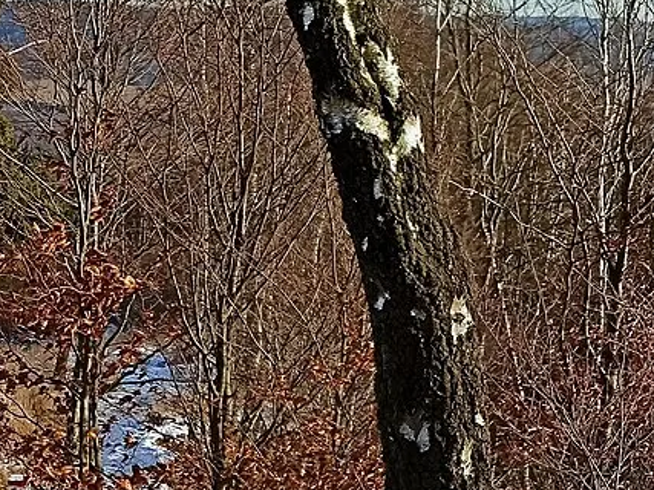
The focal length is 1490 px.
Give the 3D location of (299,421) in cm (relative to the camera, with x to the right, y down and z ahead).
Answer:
(-14, 75, 643)

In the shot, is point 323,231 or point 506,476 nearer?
point 506,476

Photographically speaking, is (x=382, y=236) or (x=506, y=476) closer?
(x=382, y=236)

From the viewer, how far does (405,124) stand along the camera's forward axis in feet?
10.4

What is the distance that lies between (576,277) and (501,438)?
7.14ft

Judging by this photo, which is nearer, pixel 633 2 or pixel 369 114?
pixel 369 114

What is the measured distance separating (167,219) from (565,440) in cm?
187

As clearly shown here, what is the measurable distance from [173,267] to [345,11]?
3.27 metres

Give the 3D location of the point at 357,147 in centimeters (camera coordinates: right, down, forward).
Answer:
(5, -20, 316)

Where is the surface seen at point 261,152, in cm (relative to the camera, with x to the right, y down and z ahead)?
(-29, -39, 625)

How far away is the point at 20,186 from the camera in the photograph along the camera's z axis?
7239mm

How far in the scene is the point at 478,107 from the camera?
33.4 ft

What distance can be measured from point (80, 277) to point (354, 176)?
288 centimetres

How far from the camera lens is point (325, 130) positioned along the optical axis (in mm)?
3194

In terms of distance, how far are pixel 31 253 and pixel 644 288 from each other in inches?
126

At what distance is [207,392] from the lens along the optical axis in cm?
617

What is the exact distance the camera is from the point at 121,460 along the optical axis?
1017cm

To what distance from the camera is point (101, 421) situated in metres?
7.68

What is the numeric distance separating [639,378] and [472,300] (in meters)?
3.09

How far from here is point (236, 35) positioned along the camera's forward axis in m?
6.09

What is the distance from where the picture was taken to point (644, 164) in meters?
7.87

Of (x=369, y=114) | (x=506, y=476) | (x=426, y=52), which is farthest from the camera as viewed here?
(x=426, y=52)

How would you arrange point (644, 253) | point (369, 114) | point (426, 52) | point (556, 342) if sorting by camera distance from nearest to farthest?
point (369, 114) < point (556, 342) < point (644, 253) < point (426, 52)
